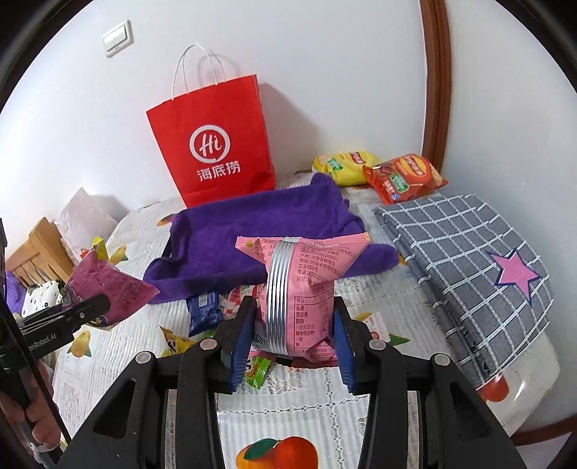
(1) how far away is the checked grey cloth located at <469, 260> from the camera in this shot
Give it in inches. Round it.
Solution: about 10 inches
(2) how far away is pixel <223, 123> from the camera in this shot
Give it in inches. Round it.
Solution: about 14 inches
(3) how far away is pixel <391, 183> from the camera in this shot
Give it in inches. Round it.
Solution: about 16 inches
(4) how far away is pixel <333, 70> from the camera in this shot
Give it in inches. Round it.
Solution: about 16 inches
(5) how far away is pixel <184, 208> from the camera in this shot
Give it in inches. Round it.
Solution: about 21 inches
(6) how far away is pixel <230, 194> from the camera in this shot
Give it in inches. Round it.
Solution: about 19 inches
